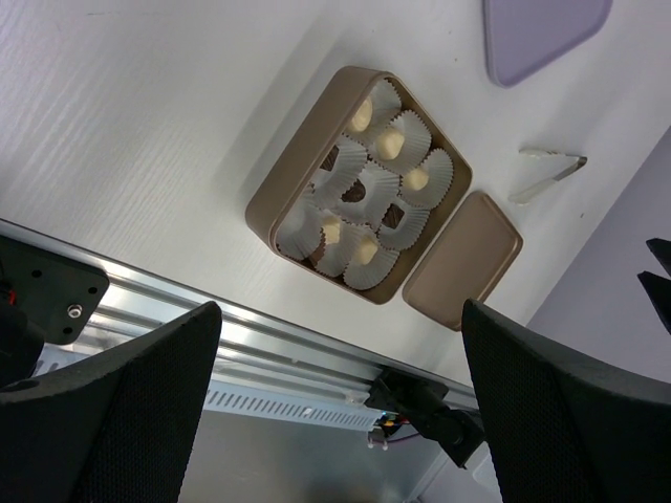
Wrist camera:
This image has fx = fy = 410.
Please estimate the fingertips' distance from the brown box seen at <352, 83>.
The distance separating the brown box seen at <352, 83> from the fingertips is 25.8 cm.
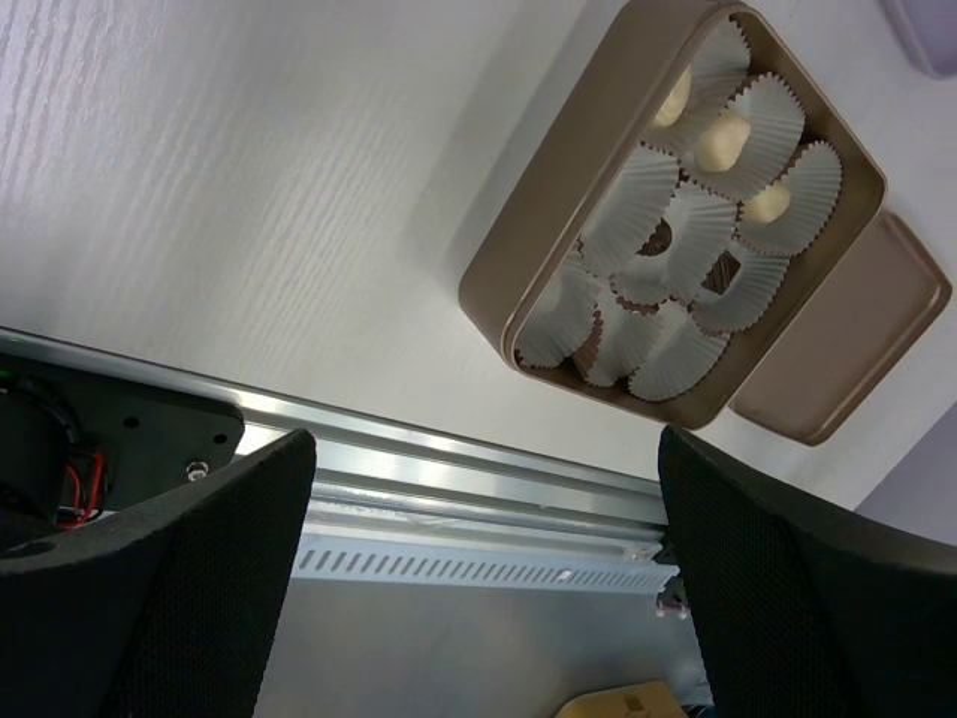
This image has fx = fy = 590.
Please estimate the fingertips' distance from the paper cup seen at <625, 216>.
The distance separating the paper cup seen at <625, 216> from the fingertips is 19.8 cm.
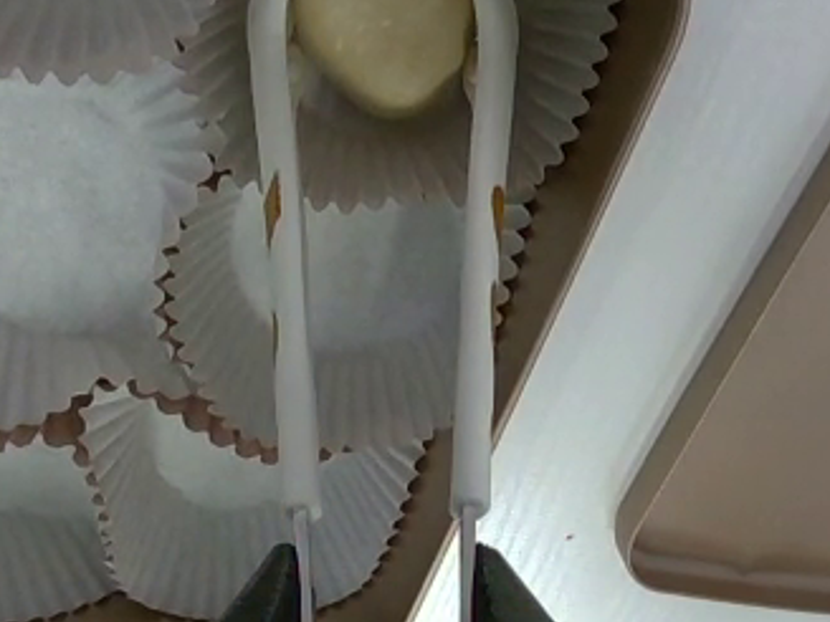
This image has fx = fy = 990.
Please estimate the fingertips' distance from the corner paper cup seen at <191, 509>.
The distance separating the corner paper cup seen at <191, 509> from the fingertips is 10.7 cm.
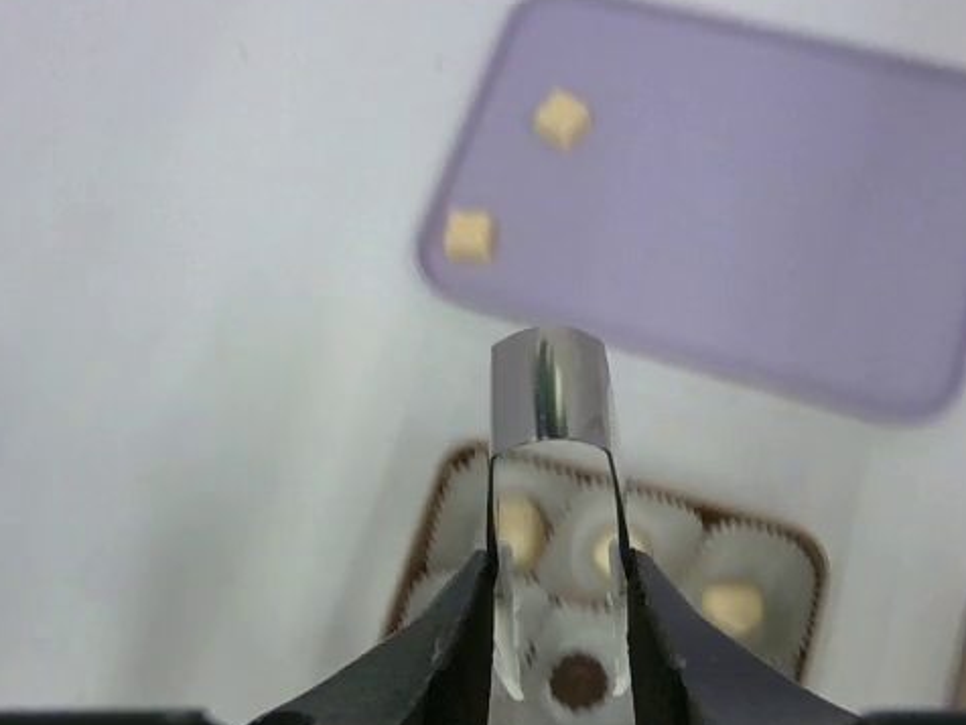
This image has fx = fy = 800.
Please estimate the fingertips' distance from the tan cube seen at <561, 122>.
The distance separating the tan cube seen at <561, 122> from the fingertips is 38.0 cm.
